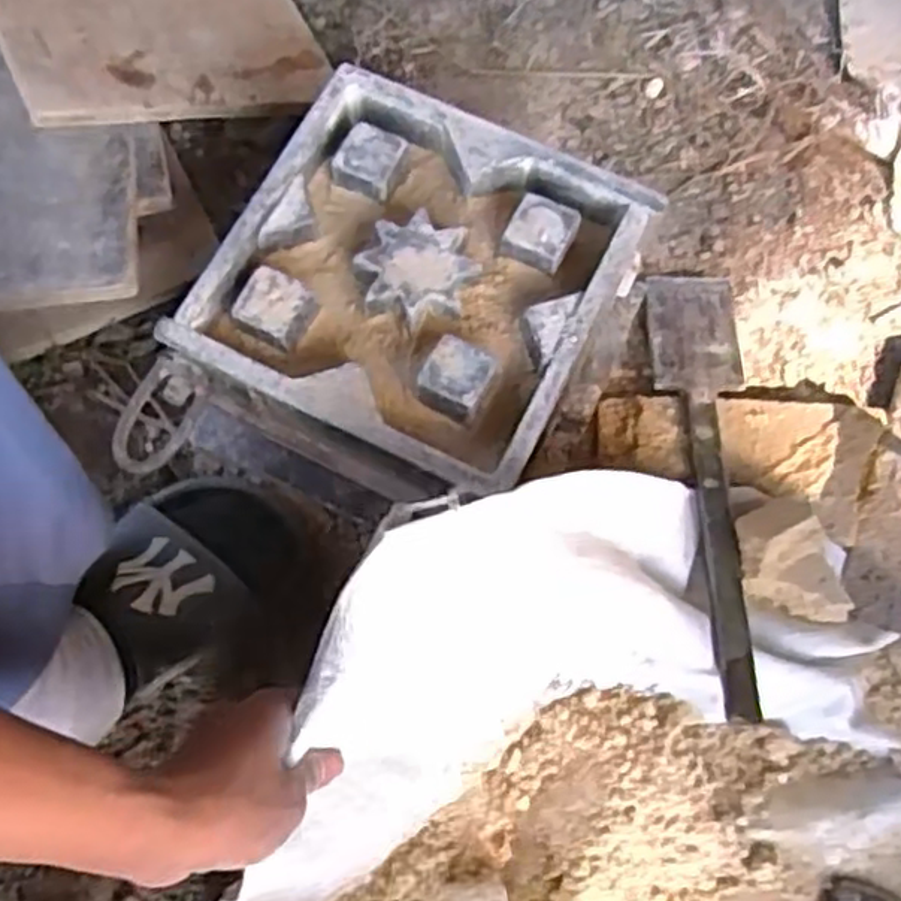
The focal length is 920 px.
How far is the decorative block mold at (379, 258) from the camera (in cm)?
58.2
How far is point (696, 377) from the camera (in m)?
0.614
